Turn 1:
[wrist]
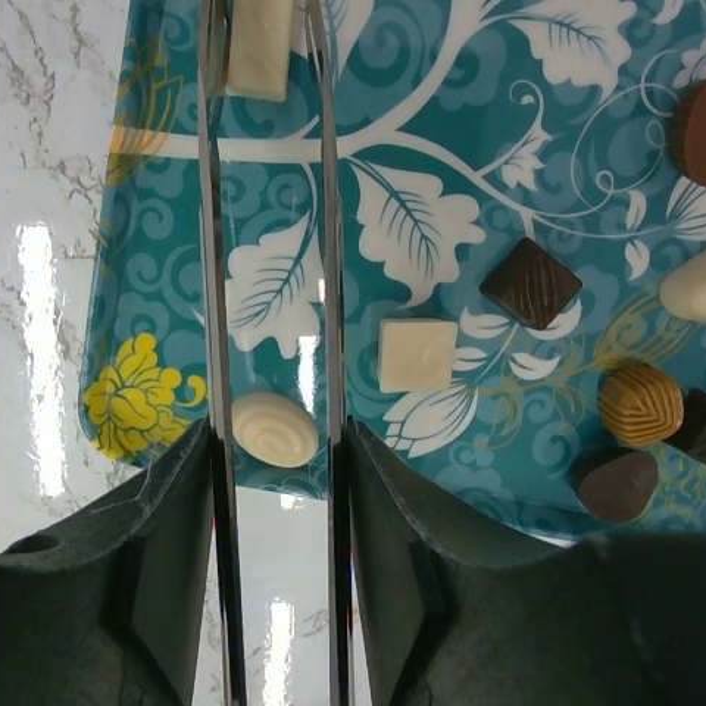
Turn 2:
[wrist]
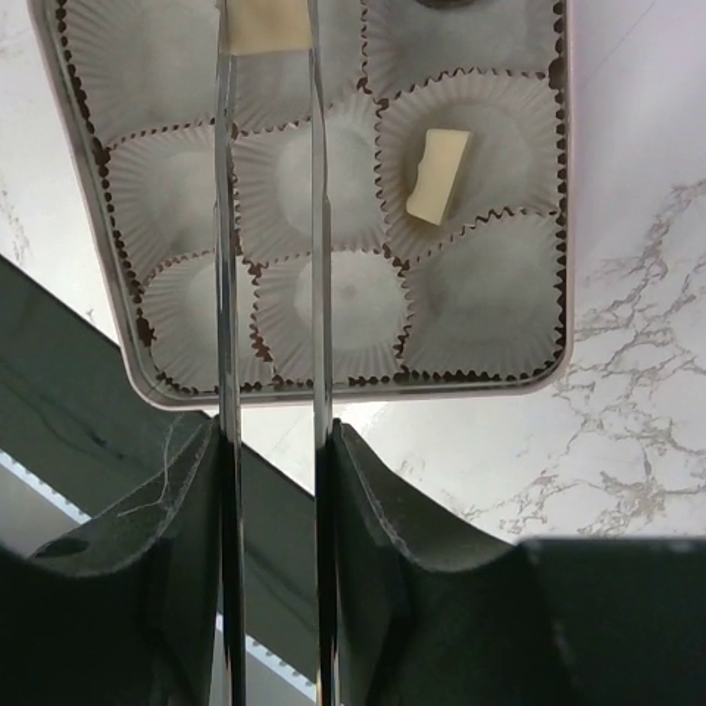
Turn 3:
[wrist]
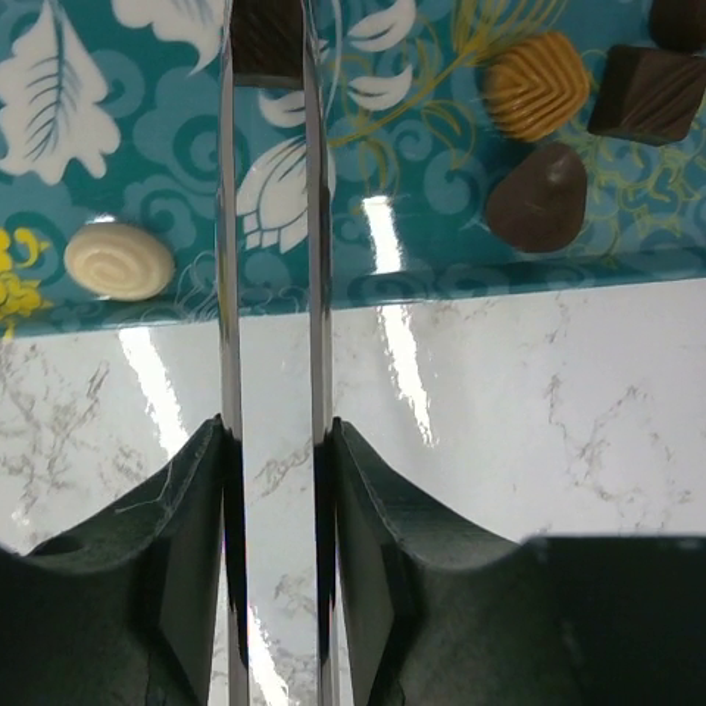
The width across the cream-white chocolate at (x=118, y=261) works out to 0.037 metres.
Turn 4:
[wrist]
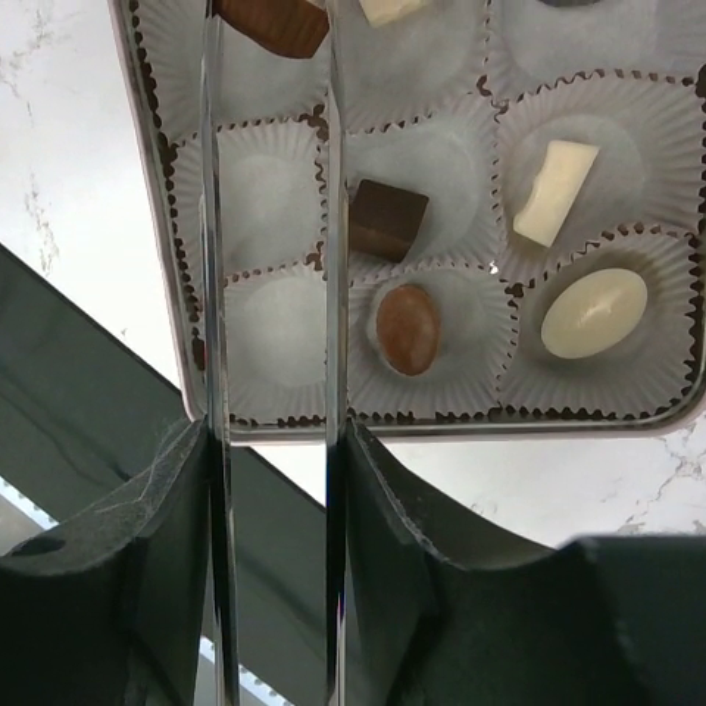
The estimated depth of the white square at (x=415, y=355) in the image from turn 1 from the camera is 0.212 metres.
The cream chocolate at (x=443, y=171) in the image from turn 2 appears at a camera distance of 0.220 metres.
